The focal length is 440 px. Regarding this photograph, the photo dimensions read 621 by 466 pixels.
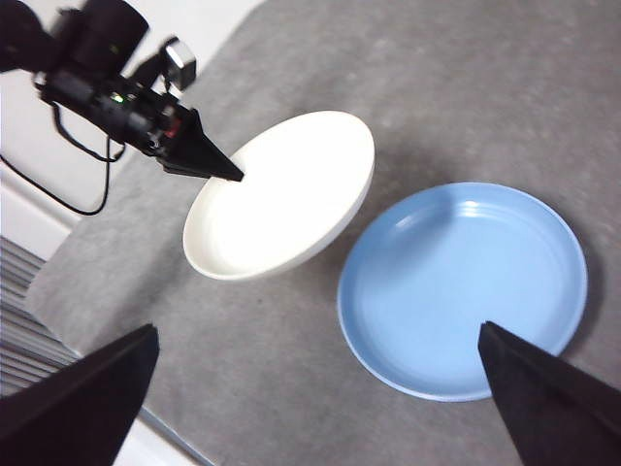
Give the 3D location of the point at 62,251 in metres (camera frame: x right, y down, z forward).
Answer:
(-0.431, 0.034, 0.742)

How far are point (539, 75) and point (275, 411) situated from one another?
0.44 metres

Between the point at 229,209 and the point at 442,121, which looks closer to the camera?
the point at 229,209

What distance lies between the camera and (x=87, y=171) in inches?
52.33

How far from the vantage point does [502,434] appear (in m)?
0.31

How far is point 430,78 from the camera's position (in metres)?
0.55

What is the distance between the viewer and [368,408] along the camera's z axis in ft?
1.19

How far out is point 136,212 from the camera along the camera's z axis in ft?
2.32

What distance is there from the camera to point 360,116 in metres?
0.58

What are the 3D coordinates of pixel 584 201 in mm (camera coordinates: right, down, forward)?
(227, -26, 375)

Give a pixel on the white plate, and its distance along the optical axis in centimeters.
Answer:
(282, 195), 43.2 centimeters

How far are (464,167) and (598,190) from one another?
0.399 feet

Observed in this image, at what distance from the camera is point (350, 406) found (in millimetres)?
371

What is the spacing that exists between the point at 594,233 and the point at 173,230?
51.4 cm

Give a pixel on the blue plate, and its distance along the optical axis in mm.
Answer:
[465,286], 376 mm

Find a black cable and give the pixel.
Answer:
(50, 196)

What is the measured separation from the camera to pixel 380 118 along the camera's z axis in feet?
1.82

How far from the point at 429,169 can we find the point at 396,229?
3.51 inches

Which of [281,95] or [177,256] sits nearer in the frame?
[177,256]

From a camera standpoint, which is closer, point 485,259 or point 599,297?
point 599,297
